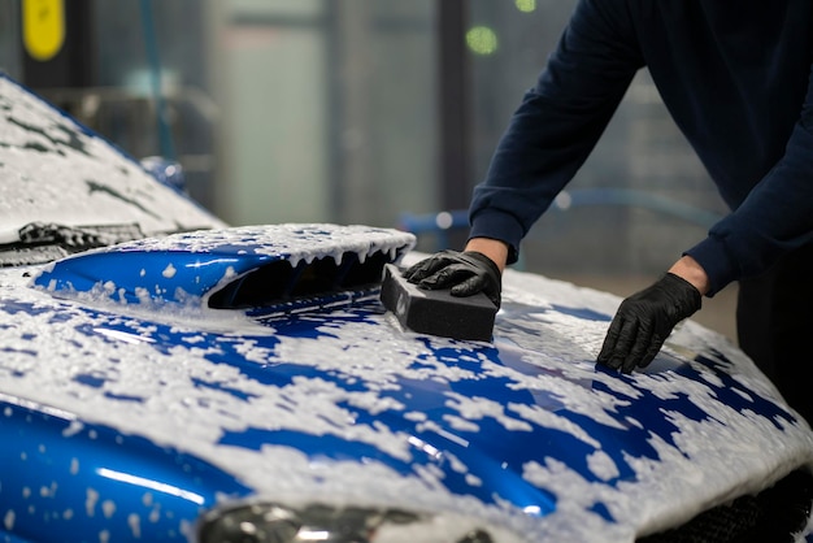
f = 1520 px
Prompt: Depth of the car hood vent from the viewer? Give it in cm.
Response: It's 212 cm away.

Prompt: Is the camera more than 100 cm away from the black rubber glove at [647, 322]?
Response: Yes

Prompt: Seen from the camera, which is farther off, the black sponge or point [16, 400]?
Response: That's the black sponge.

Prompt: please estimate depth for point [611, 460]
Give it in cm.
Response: The depth is 191 cm.

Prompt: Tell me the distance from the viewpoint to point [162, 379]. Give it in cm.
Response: Maybe 188 cm.

